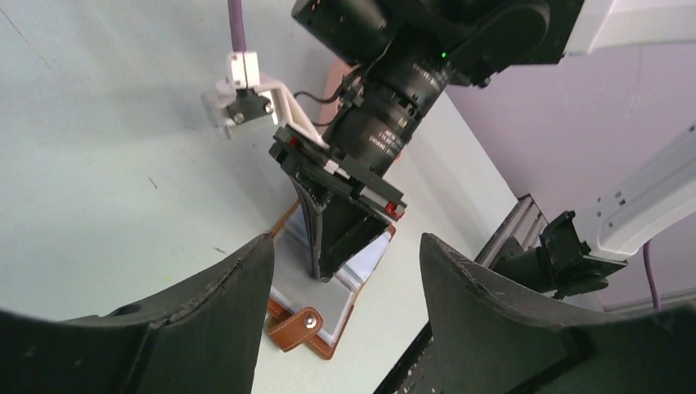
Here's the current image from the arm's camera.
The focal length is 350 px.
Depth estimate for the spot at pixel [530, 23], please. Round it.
19cm
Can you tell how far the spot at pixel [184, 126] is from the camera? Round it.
30cm
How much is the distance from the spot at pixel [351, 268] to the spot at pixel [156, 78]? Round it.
24cm
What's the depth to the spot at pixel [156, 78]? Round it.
31cm
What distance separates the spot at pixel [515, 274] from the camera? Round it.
49cm
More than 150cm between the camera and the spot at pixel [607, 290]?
No
